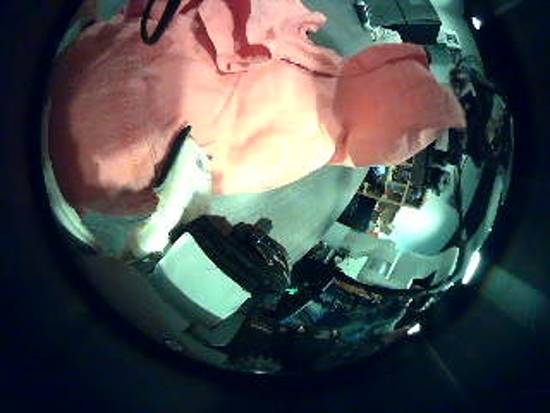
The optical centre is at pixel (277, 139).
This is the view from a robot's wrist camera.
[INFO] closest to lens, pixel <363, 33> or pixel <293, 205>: pixel <293, 205>
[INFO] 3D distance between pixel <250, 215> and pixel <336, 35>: 38.9 centimeters
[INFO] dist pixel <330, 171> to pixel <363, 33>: 64.3 centimeters
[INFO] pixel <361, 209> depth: 203.4 centimeters
